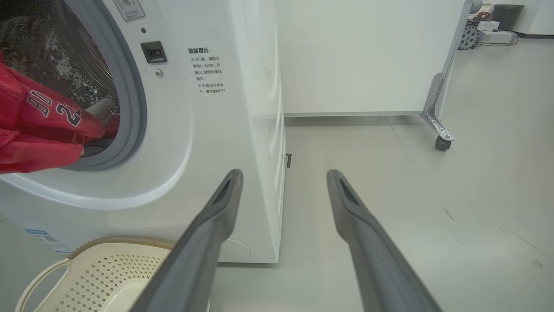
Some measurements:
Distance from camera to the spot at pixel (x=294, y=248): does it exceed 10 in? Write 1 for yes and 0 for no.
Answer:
1
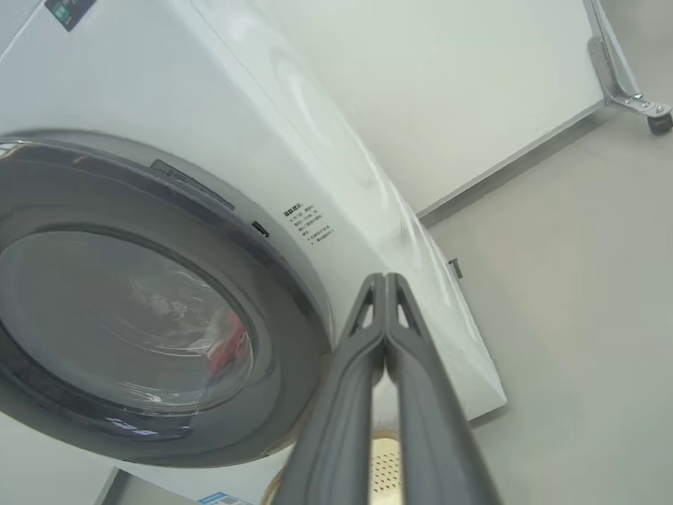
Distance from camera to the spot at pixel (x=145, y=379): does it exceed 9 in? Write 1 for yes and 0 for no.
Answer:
1
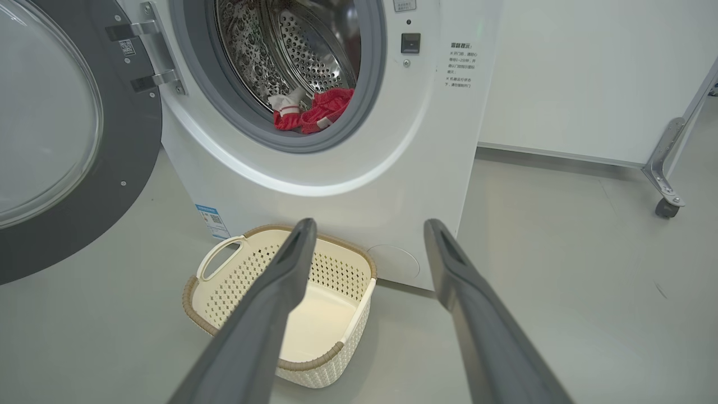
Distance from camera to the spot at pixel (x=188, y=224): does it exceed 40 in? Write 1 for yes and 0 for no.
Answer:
0
